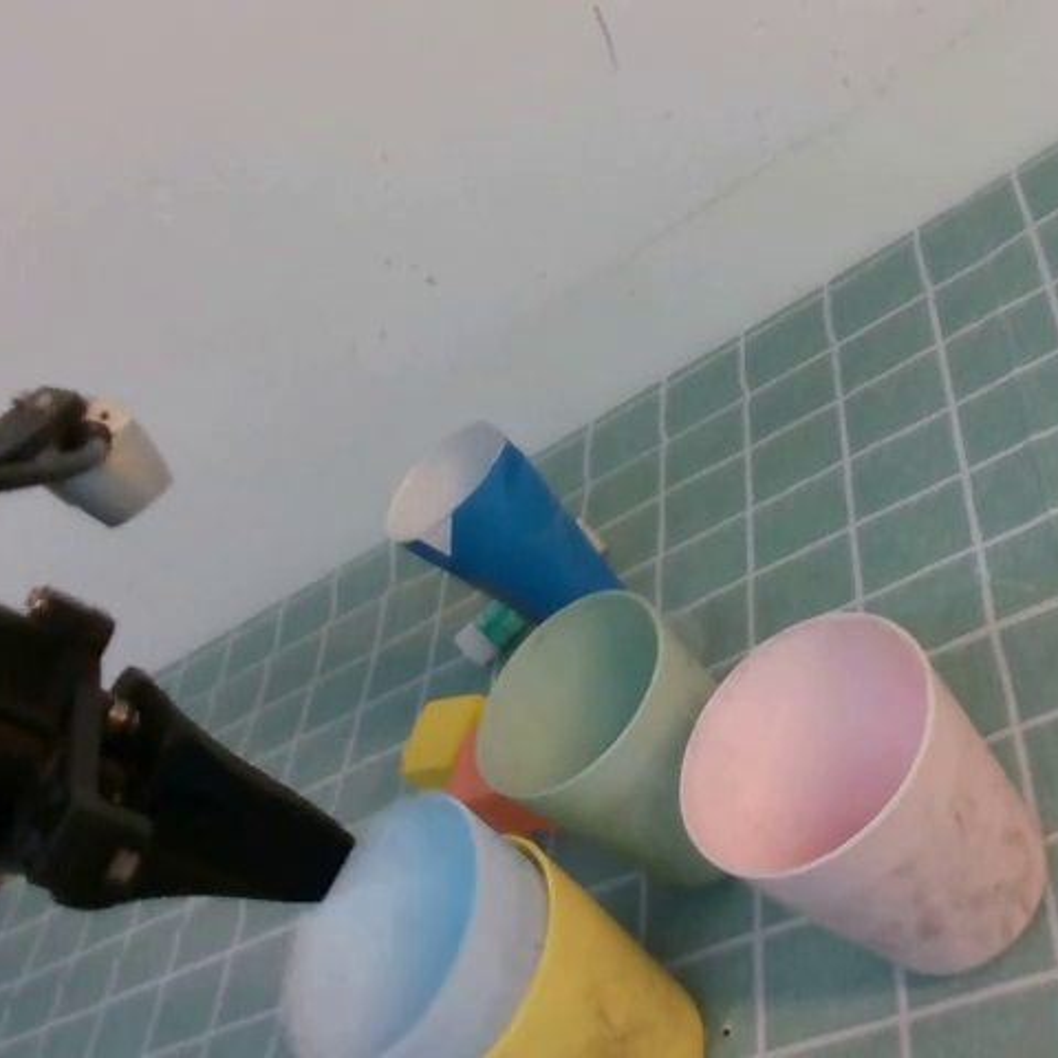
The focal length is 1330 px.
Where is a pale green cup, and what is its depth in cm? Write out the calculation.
Location: (596, 704)
Opposite edges: (578, 834), (680, 639)
Size in pixels = √((680 − 578)² + (834 − 639)²) = 220 px
Real size ≈ 6.8 cm
Distance from the camera = focal length × real size / size in pixels = 1330 × 6.8 / 220 = 41.1 cm
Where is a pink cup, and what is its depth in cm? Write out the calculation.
Location: (845, 787)
Opposite edges: (747, 657), (960, 971)
Size in pixels = √((960 − 747)² + (971 − 657)²) = 379 px
Real size ≈ 9.4 cm
Distance from the camera = focal length × real size / size in pixels = 1330 × 9.4 / 379 = 33.0 cm
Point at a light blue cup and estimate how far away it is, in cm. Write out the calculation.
Location: (472, 508)
Opposite edges: (464, 581), (551, 494)
Size in pixels = √((551 − 464)² + (581 − 494)²) = 123 px
Real size ≈ 4.6 cm
Distance from the camera = focal length × real size / size in pixels = 1330 × 4.6 / 123 = 49.7 cm
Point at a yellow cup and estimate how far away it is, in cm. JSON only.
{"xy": [600, 1001], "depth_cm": 35.4}
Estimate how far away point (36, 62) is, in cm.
51.9
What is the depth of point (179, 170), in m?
0.551
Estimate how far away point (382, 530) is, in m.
0.683
